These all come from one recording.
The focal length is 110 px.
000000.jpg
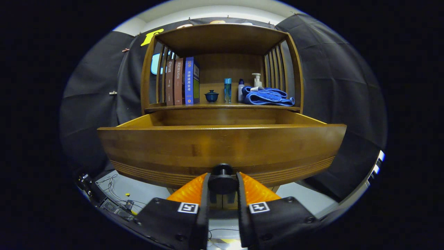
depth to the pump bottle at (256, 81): 20 inches
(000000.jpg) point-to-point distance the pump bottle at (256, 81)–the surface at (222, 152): 20 inches
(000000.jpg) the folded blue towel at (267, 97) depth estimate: 13 inches
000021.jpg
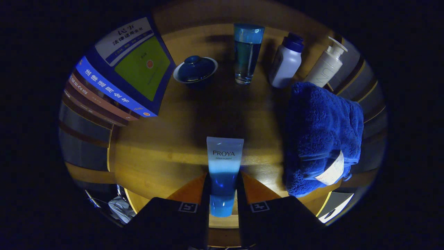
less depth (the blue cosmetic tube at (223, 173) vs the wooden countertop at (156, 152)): the blue cosmetic tube
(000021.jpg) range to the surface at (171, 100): 8 inches
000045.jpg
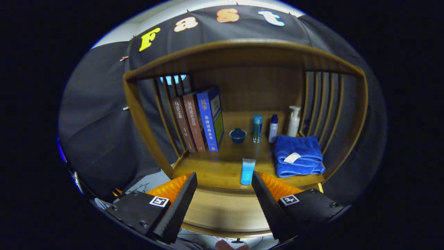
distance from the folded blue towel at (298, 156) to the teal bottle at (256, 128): 8 inches
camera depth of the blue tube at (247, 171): 14 inches
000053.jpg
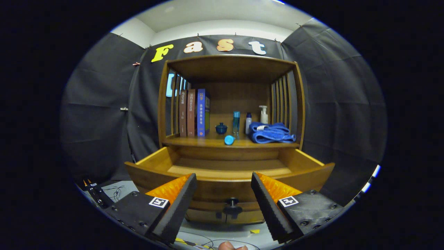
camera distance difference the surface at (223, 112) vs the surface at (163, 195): 23 inches
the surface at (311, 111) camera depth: 29 inches
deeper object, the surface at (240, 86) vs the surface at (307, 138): the surface at (307, 138)
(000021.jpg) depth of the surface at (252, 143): 7 inches
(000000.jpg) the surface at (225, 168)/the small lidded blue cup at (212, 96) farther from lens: the small lidded blue cup at (212, 96)
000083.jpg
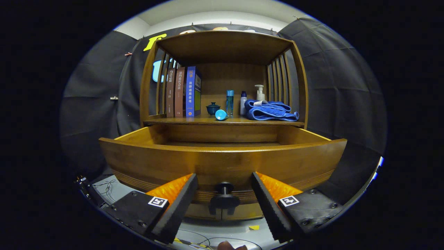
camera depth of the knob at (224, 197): 4 inches
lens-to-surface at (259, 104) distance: 14 inches
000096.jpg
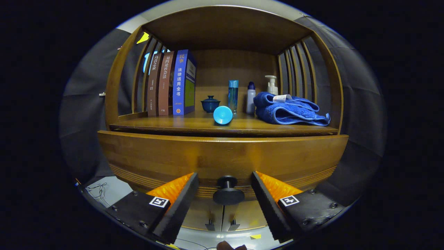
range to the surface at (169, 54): 11 inches
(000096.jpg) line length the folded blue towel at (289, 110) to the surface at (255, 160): 6 inches
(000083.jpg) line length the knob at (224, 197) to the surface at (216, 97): 23 inches
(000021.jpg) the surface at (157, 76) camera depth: 7 inches
